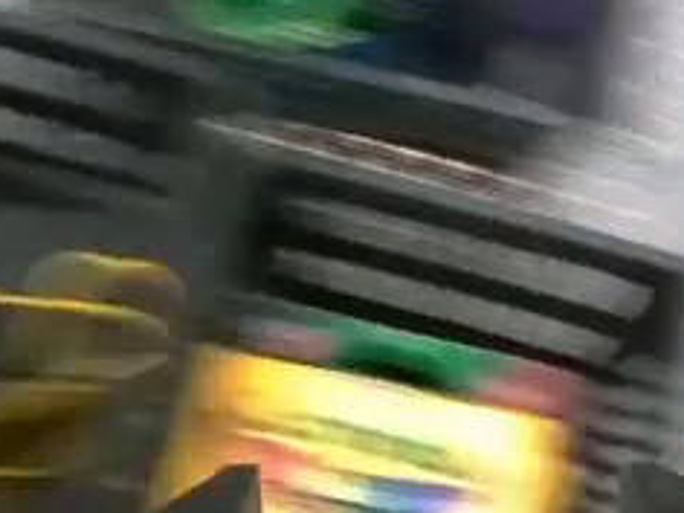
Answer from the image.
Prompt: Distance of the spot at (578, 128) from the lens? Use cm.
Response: 21.6 centimeters

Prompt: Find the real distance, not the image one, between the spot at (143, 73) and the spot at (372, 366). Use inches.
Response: 3.4 inches

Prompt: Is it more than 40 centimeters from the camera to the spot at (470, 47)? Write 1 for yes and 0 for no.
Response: 0

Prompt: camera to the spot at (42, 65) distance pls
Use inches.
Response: 9.1 inches

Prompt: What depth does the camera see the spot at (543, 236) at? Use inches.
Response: 8.2 inches

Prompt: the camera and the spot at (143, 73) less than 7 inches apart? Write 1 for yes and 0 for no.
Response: 0

